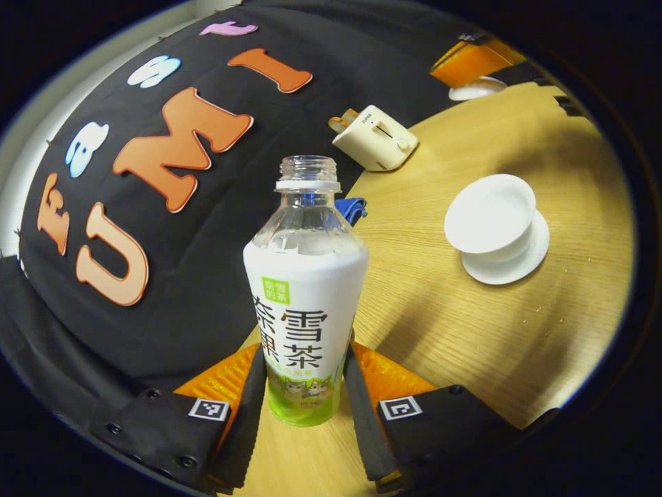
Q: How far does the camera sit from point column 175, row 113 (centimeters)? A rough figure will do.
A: 38 cm
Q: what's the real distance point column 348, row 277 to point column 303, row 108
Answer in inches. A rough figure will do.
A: 27 in
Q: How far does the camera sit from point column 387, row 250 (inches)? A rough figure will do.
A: 13 in
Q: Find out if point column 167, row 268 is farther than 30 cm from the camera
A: yes
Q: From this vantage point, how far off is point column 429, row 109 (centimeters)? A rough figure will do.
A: 47 cm
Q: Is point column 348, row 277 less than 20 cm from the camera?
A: yes
